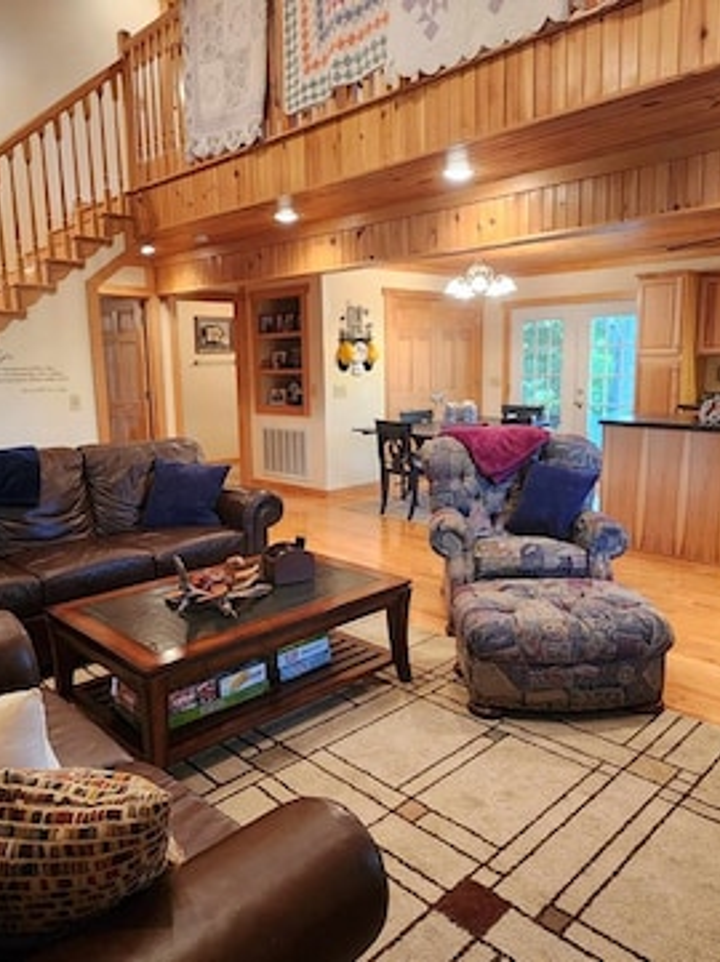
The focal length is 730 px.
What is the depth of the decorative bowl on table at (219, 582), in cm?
269.7
